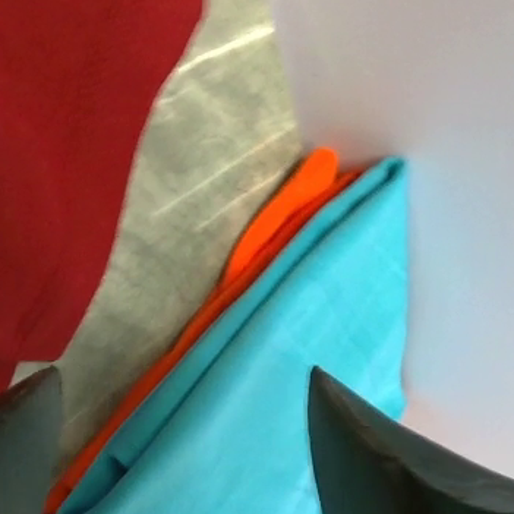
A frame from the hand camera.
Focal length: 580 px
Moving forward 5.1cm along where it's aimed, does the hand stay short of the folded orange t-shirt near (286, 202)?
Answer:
Yep
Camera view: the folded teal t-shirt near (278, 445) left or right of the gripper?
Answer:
Right
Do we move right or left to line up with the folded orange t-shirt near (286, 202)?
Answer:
Right
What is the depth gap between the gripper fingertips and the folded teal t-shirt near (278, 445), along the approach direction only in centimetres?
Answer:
3.7cm
